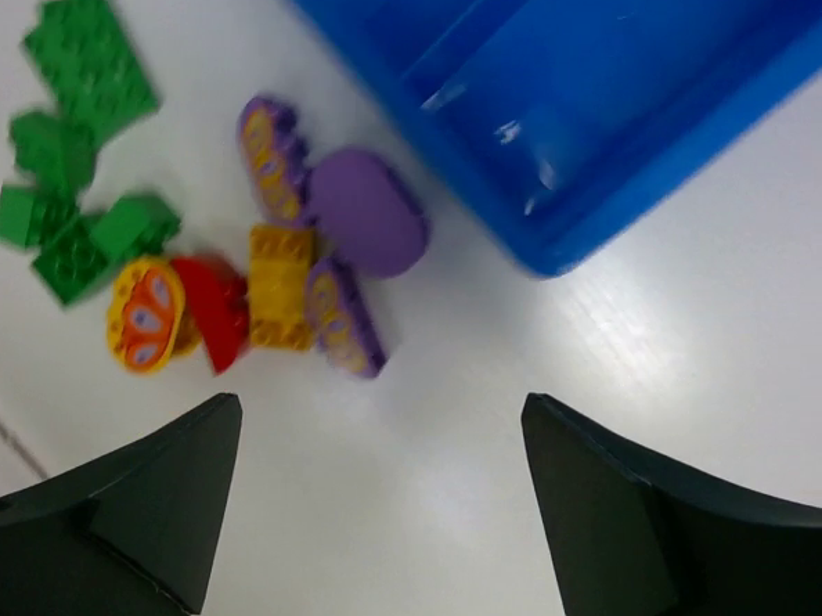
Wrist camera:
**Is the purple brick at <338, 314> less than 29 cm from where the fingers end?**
Yes

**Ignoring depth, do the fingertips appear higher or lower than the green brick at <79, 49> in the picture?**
In the picture, the fingertips appear lower than the green brick at <79, 49>.

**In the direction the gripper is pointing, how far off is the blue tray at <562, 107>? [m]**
0.154 m more.

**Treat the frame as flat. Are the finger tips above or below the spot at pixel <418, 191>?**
In the frame, the finger tips are below the spot at pixel <418, 191>.

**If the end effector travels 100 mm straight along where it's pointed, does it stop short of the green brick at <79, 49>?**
Yes

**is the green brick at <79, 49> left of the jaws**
Yes

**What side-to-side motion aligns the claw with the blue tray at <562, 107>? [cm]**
About 8.3 cm right.

